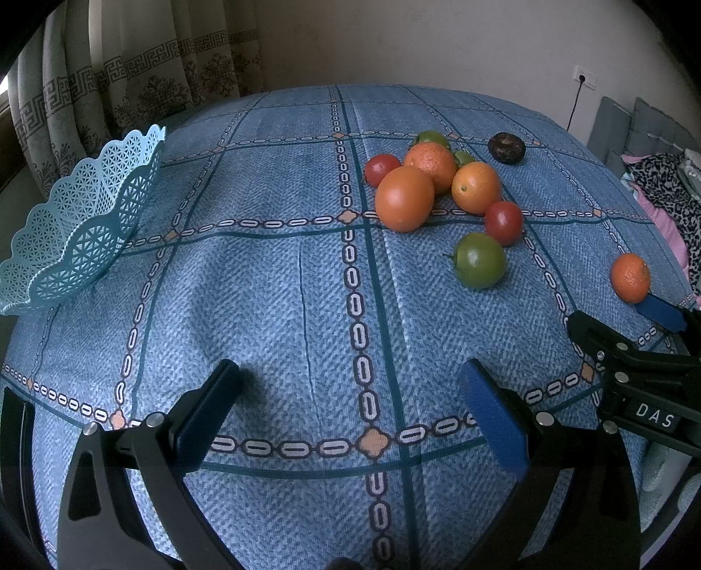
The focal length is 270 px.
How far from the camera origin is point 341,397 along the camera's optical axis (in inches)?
4.17

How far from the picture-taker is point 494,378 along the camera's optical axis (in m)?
0.107

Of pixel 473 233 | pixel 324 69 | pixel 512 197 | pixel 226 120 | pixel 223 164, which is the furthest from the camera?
pixel 324 69

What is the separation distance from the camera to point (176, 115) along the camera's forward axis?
35.9cm

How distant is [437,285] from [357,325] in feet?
0.158

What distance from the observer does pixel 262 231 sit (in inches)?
6.29

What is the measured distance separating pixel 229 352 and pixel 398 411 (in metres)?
0.080

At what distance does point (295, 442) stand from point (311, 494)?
2.3 centimetres

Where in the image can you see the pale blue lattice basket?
(83, 228)

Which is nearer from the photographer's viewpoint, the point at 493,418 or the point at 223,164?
the point at 493,418

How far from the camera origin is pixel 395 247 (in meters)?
0.153

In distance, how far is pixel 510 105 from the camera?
36.4cm

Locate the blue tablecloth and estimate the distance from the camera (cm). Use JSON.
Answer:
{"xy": [263, 285], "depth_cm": 13.7}

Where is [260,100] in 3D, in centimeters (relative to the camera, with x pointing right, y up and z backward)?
(-14.1, 30.1, -34.0)

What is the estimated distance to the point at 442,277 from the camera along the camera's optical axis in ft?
0.460

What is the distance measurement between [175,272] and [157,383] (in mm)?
69

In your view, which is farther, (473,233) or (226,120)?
(226,120)

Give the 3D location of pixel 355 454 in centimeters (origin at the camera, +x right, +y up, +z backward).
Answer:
(0.3, -6.6, -9.2)

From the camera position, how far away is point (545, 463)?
0.142ft
